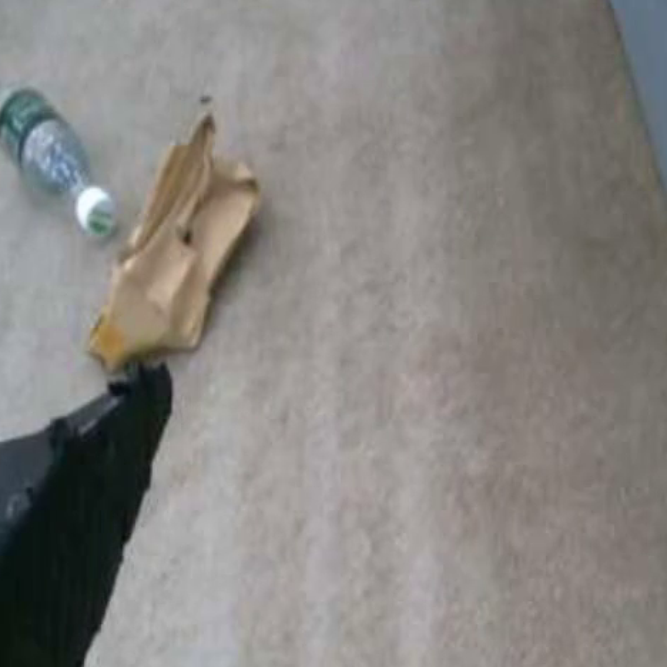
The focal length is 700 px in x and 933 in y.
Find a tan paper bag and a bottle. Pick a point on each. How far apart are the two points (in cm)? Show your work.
Tan paper bag: at (203, 204), depth ≈ 59.5 cm
Bottle: at (40, 140), depth ≈ 65.4 cm
Offset in the image plane ≈ 18.2 cm
Depth offset = 65.4 − 59.5 = 5.9 cm
Distance = √(offset in the image plane² + depth offset²) = √(18.2² + 5.9²) = 19.1 cm
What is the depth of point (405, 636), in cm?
45.2
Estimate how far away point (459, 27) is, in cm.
72.0
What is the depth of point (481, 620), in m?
0.450
